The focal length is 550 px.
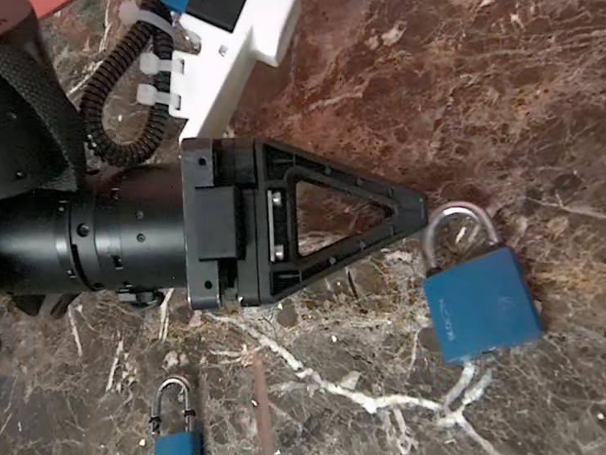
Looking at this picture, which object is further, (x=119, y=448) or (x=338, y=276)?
(x=119, y=448)

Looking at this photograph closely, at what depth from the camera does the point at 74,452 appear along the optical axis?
0.444 meters

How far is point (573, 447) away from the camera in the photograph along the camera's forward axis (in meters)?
0.230

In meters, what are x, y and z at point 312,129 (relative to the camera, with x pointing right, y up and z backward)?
(0.005, 0.059, -0.366)

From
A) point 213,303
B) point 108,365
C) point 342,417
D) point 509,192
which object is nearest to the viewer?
point 213,303

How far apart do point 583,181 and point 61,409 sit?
0.433m

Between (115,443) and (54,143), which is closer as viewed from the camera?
(54,143)

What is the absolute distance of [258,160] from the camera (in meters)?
0.234

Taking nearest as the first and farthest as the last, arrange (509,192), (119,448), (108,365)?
(509,192)
(119,448)
(108,365)

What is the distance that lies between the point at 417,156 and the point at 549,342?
11.5cm

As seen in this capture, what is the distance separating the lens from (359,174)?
0.250 meters

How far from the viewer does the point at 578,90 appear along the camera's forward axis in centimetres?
26.5

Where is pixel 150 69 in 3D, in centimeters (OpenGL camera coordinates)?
(-7.1, 6.7, -25.2)

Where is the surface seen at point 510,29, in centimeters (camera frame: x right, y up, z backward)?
(10.7, 9.6, -29.5)

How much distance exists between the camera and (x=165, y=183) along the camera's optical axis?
0.242 meters

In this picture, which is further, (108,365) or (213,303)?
(108,365)

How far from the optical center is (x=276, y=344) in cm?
34.0

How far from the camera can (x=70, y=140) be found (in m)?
0.226

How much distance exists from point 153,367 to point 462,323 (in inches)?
9.67

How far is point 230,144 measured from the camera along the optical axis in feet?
0.738

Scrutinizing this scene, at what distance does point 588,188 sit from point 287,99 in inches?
8.04

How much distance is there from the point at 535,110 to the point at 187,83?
0.550 feet

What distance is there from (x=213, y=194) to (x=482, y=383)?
14.8cm
